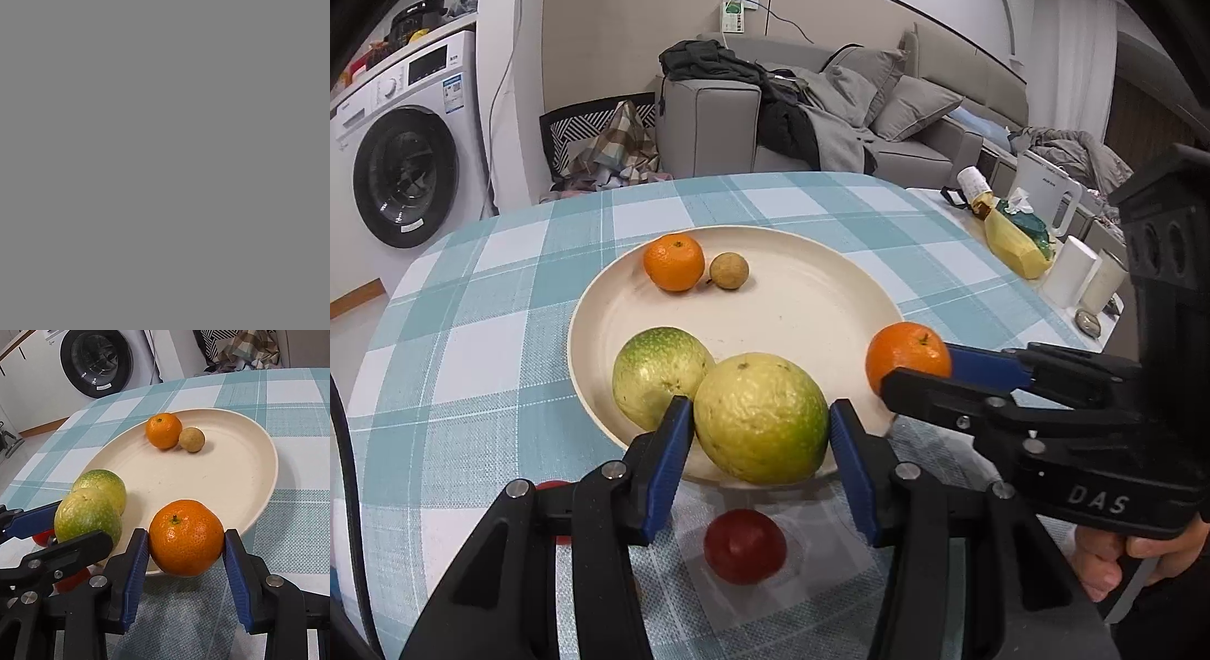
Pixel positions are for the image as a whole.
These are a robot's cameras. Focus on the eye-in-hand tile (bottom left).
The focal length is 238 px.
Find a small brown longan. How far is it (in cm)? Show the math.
Pixel: (192, 439)
Endpoints: (180, 433), (203, 446)
Span in the image = sqrt((203 - 180)**2 + (446 - 433)**2) = 26 px
True span ~ 2.7 cm
Depth = focal length * true span / span in the image = 238 * 2.7 / 26 = 24.7 cm
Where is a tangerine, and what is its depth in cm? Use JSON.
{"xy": [163, 431], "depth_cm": 24.5}
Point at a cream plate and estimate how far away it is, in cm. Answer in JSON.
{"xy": [212, 478], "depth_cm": 21.2}
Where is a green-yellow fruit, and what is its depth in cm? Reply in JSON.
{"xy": [107, 483], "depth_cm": 18.9}
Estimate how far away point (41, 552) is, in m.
0.10
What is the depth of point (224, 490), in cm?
19.8
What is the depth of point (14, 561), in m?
0.21
